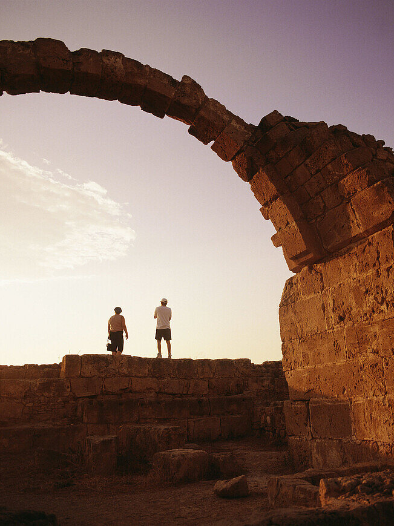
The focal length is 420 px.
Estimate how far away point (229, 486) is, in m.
3.89
